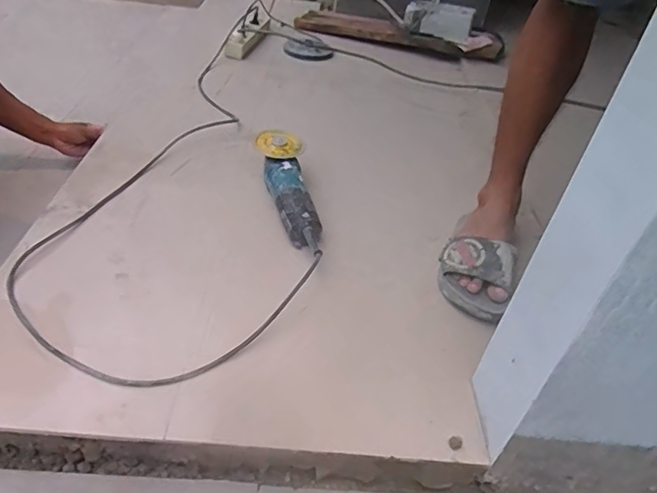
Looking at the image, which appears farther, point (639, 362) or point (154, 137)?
point (154, 137)

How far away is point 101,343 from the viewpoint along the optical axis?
709 mm

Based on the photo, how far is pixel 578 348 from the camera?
18.42 inches

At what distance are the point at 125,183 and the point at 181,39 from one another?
1159 mm

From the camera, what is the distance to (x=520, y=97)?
791 mm

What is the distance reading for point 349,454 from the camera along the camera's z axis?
1.982 ft

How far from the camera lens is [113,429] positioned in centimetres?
59.3

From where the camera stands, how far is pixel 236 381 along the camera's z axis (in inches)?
25.76

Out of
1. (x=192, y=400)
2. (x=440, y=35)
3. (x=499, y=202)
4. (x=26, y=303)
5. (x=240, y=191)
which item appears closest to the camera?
(x=192, y=400)

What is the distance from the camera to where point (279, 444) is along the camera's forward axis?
1.950 feet

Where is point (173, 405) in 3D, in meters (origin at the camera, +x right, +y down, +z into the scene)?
(-0.184, 0.188, 0.615)

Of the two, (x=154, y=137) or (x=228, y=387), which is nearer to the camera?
(x=228, y=387)

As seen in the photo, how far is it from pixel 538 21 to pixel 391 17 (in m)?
1.064

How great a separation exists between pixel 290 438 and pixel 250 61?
3.774 feet

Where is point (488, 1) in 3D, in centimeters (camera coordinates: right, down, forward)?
(54.3, -83.2, 176.2)

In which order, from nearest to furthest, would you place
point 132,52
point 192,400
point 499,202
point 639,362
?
point 639,362, point 192,400, point 499,202, point 132,52

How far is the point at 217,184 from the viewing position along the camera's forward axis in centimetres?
100.3

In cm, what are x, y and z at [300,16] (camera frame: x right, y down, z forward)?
(-9.3, -77.2, 174.1)

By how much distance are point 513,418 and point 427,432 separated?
0.371 feet

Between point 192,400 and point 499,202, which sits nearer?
point 192,400

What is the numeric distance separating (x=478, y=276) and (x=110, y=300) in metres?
0.555

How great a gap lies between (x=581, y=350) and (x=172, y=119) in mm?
911

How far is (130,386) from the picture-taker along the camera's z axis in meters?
0.633
